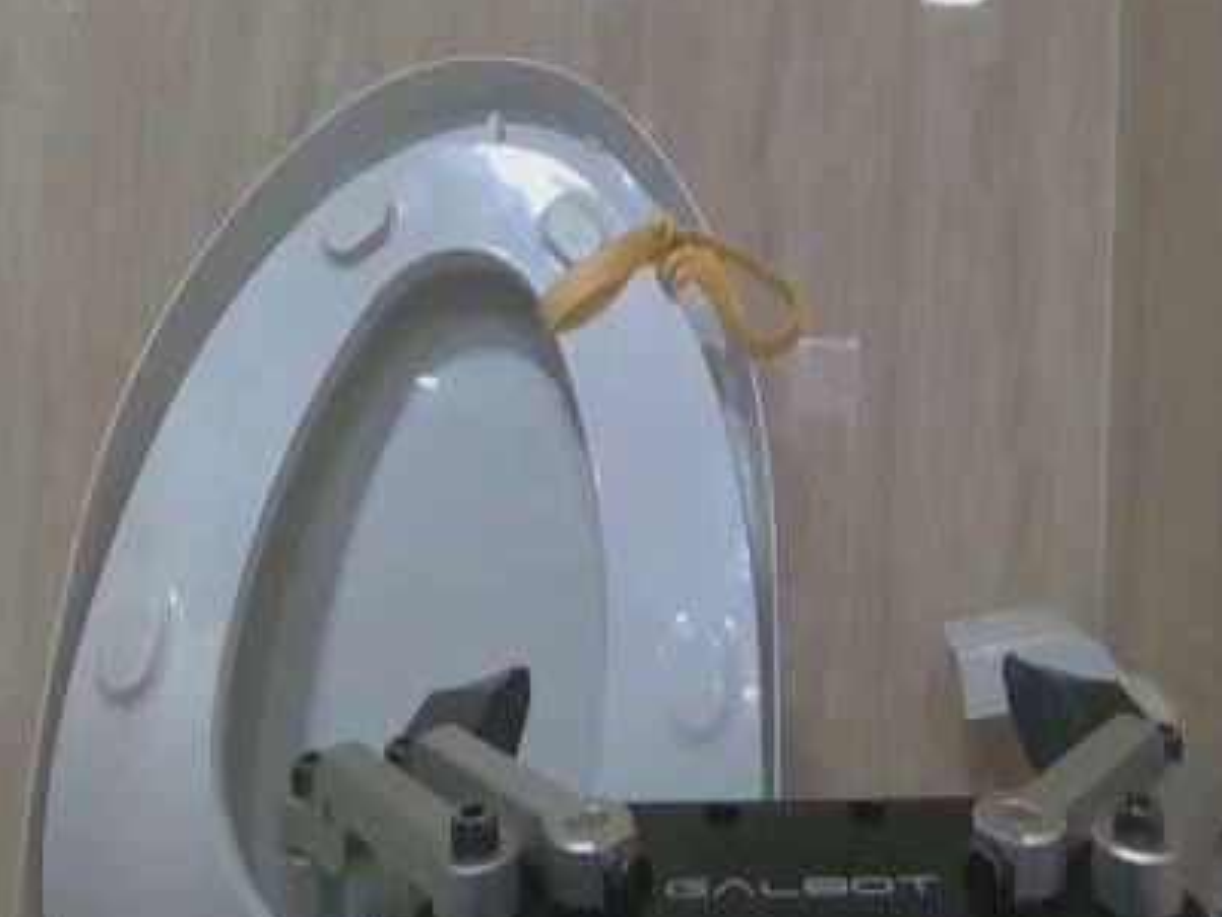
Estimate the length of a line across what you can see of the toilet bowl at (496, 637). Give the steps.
Real size ~ 37.8 cm
Opposite edges: (78, 548), (775, 698)
Size in pixels = sqrt((775 - 78)**2 + (698 - 548)**2) = 713 px
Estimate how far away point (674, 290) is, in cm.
55.6
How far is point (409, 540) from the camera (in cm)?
57.9
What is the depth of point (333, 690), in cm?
56.2
